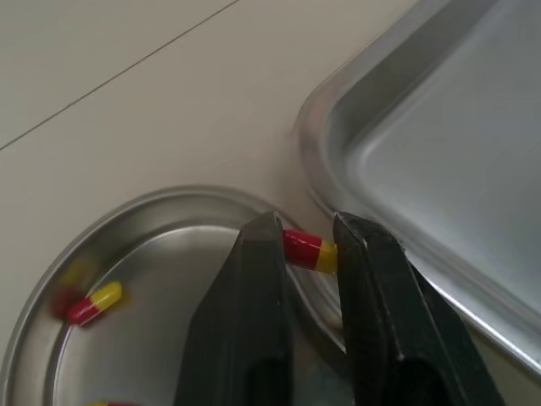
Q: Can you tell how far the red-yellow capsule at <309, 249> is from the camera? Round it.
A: 9 cm.
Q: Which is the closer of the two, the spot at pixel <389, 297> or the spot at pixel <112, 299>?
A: The spot at pixel <389, 297>.
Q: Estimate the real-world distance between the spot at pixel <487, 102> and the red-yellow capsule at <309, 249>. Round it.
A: 16 cm.
